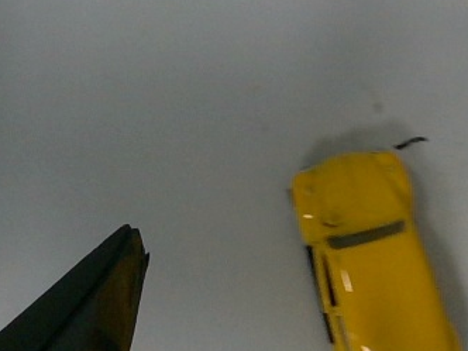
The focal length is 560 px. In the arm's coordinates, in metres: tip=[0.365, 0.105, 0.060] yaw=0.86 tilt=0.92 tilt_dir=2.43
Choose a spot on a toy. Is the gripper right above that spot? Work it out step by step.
Toy: pixel (374, 288)
Where the gripper would land: (319, 284)
Error right in the image ≈ 0.018 m
Error up in the image ≈ -0.001 m
Image right, in the arm's axes = (cos(yaw), sin(yaw)) = (cos(0.86), sin(0.86)) = (0.652, 0.758)
Image up, in the arm's axes = (-sin(yaw), cos(yaw)) = (-0.758, 0.652)
Move = error right × image right + error up × image up = 0.018 × (0.652, 0.758) + (-0.001) × (-0.758, 0.652) = (0.012, 0.013) m
New position = tip + move = (0.365, 0.105) + (0.012, 0.013) = (0.377, 0.118) m
Length of the move = √(0.012² + 0.013²) = 0.018 m
Lined up (within 0.02 m)? 0.018 < 0.02, so yes
